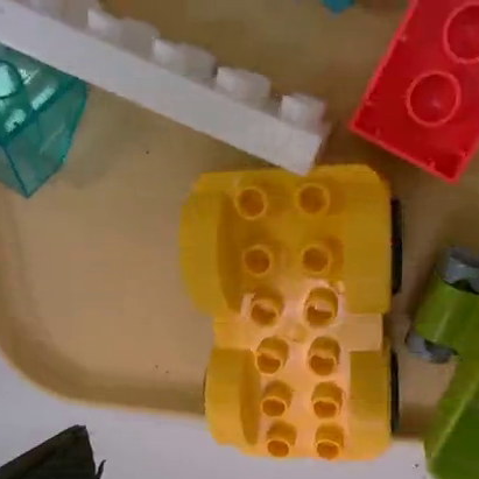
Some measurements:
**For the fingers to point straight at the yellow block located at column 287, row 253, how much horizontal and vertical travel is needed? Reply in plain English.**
The horizontal and vertical correction to target the yellow block located at column 287, row 253 is 0.004m to the left and 0.025m up.

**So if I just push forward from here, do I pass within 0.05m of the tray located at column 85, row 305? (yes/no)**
no

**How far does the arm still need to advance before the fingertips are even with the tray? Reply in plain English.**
To be level with the tray, the gripper must still advance 0.078m.

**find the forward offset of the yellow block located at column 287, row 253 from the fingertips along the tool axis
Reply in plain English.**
In the gripper's forward direction, the gap from the tips to the yellow block located at column 287, row 253 measures 0.046m.

